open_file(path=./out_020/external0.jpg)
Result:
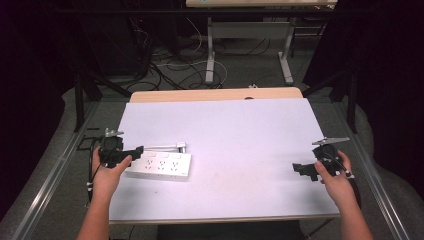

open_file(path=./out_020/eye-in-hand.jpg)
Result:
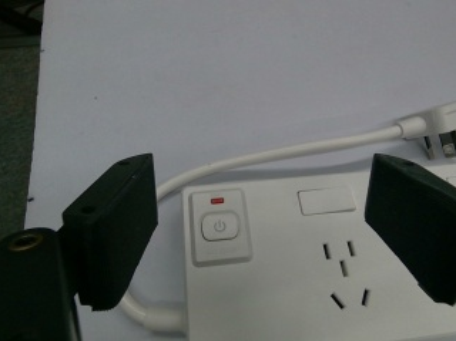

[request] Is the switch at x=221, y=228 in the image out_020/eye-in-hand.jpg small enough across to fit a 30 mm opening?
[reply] yes
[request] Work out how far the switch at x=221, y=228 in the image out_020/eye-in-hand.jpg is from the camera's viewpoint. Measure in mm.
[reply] 155 mm
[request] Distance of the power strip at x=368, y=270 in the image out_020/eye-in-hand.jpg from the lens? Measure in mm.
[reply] 151 mm
